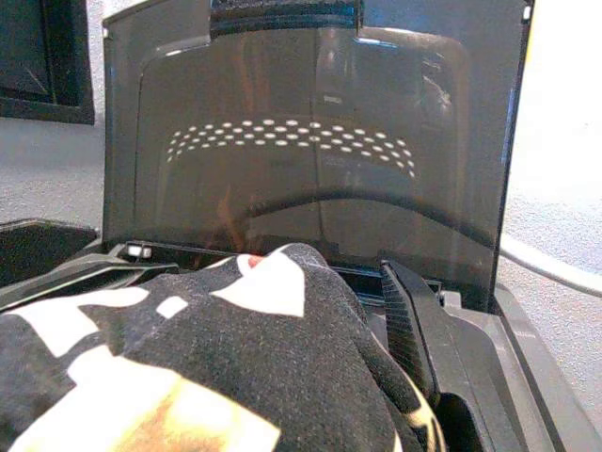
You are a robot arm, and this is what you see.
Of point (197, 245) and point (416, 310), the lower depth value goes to point (416, 310).
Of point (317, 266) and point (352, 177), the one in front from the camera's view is point (317, 266).
